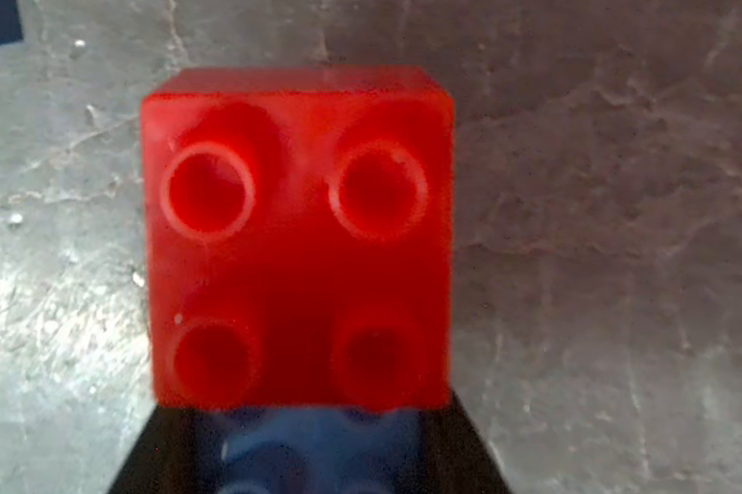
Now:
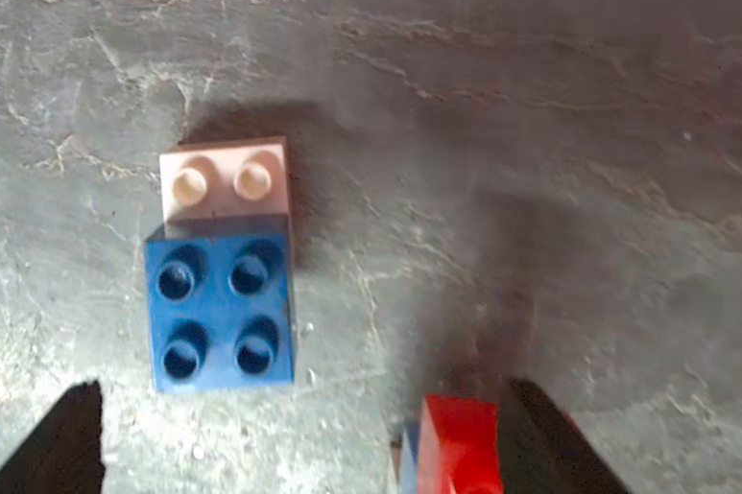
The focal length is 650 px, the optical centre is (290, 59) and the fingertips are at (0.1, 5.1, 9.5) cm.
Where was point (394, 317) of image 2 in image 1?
[205, 17]
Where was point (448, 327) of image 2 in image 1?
[283, 23]
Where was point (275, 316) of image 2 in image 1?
out of view
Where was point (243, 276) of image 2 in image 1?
out of view
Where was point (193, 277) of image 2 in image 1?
out of view
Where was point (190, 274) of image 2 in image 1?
out of view
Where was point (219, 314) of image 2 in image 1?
out of view
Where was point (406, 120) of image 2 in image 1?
out of view
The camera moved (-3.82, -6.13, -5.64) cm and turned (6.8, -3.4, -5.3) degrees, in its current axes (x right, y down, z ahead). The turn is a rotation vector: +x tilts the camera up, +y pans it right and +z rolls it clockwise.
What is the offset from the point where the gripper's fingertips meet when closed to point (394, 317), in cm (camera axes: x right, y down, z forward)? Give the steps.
Match in image 1: (205, 17)
Lens distortion: small, but non-square pixels can throw off triangulation
Estimated depth ≈ 18.2 cm
Right of the camera ≈ 2.9 cm
Down from the camera ≈ 6.8 cm
From the fingertips = (right, down, depth) - fingertips = (2.9, 6.8, 18.2) - (0.1, 5.1, 9.5) = (2.8, 1.7, 8.7) cm
Would the fingertips close on that exact spot? no
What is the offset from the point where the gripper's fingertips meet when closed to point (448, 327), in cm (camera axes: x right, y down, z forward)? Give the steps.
Match in image 1: (283, 23)
Lens distortion: small, but non-square pixels can throw off triangulation
Estimated depth ≈ 18.1 cm
Right of the camera ≈ 4.4 cm
Down from the camera ≈ 7.0 cm
From the fingertips = (right, down, depth) - fingertips = (4.4, 7.0, 18.1) - (0.1, 5.1, 9.5) = (4.3, 1.9, 8.6) cm
Would the fingertips close on that exact spot? no
